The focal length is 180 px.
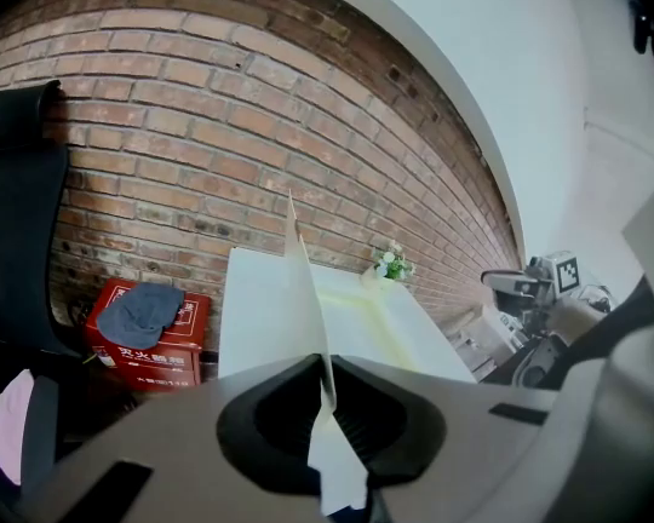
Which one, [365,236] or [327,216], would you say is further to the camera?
[365,236]

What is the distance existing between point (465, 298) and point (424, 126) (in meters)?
1.64

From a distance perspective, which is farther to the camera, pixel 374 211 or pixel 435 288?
pixel 435 288

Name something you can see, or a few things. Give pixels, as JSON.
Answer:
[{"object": "black chair", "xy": [5, 224]}, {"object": "lid", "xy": [304, 303]}]

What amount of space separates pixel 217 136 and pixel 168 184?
0.17 metres

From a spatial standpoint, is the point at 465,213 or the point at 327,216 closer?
the point at 327,216

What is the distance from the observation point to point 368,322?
517 millimetres

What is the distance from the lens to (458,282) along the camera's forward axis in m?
1.21

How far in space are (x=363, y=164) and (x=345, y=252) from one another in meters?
0.31

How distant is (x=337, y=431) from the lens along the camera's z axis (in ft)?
0.74

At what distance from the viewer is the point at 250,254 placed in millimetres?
515

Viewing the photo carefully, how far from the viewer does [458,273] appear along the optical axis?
1.11 metres

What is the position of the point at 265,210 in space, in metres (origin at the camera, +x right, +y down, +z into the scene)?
(-0.170, -0.145, 0.484)

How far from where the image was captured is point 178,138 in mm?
301

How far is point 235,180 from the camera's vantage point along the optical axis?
1.349 feet

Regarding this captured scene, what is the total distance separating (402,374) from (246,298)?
0.38 meters

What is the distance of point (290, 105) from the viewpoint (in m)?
0.35

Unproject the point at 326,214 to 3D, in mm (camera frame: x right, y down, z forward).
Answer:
(-1, -145, 557)
